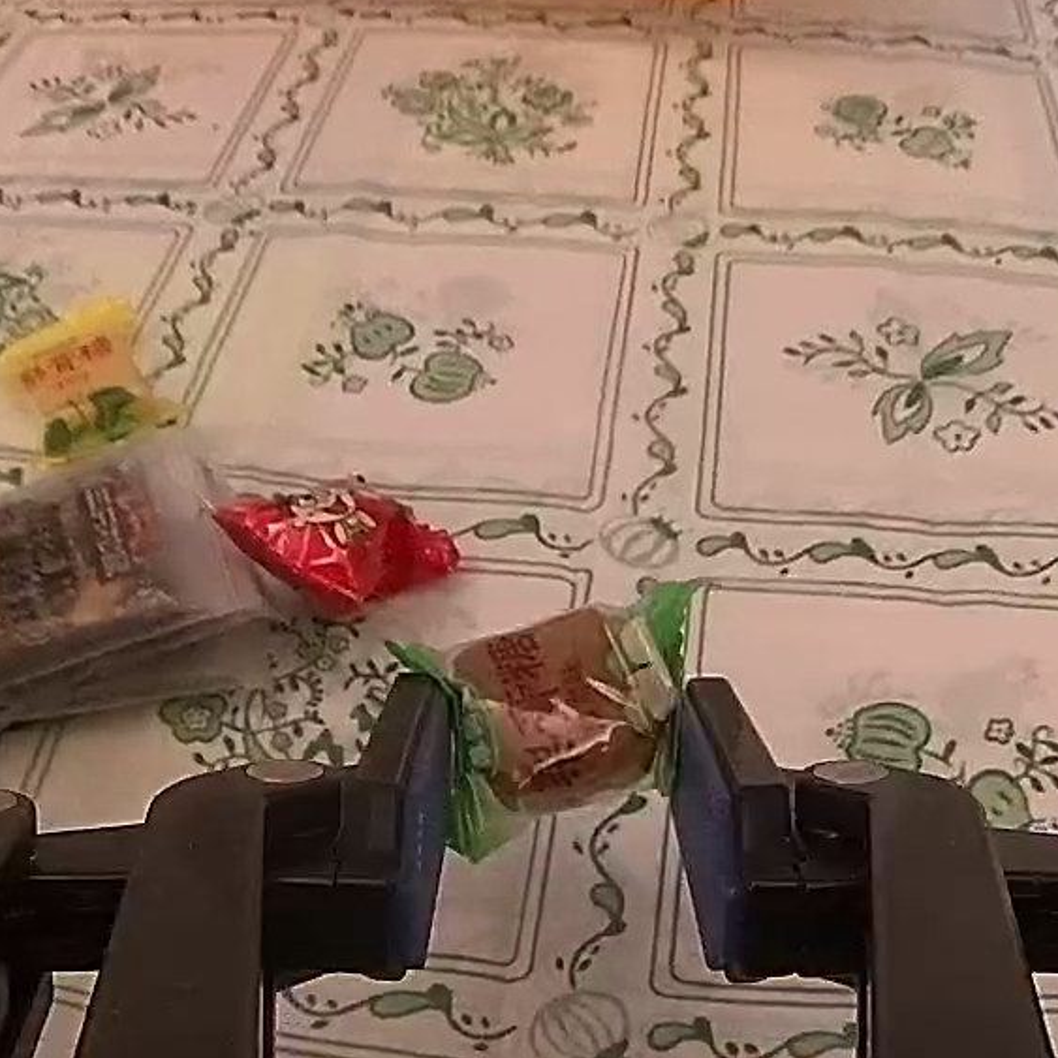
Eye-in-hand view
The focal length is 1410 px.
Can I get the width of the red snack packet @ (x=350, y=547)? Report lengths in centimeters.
around 2.0 cm
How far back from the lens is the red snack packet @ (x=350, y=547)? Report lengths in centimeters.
around 21.7 cm
